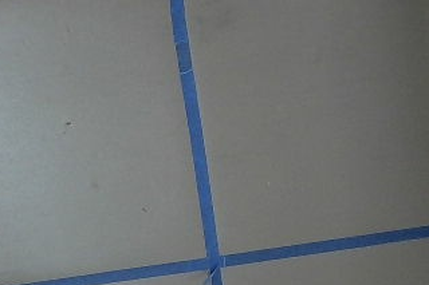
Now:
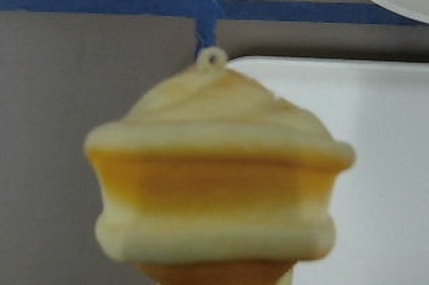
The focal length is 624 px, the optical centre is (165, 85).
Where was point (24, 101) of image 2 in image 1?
out of view
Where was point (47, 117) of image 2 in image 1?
[399, 5]
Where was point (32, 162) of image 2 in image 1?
[390, 43]
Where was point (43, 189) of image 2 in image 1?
[399, 63]
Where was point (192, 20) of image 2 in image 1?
out of view
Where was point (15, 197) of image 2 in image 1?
[378, 73]
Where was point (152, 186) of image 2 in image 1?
out of view
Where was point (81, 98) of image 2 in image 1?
out of view
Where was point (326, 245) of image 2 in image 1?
out of view
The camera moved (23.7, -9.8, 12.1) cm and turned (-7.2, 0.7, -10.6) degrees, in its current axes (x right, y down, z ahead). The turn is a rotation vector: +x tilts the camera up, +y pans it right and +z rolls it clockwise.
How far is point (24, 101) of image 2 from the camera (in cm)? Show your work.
In image 1: out of view, so can't triangulate
Estimated depth ≈ 31.9 cm
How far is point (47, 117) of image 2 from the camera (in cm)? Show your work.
In image 1: (399, 5)
Lens distortion: small
With the camera's turn undone = (399, 5) rotated by (7.2, -0.7, 10.6) degrees = (413, -30)
Parallax in x = 413 - 47 = 366 px
Pixels from centre = 413 - 165 = 248 px
Depth = (focal length * move right - pixels from centre * move ahead) / parallax = (624 * 23.7 - 248 * 12.1) / 366 = (14788.8 - 3000.8) / 366 = 11788 / 366 = 32.2 cm
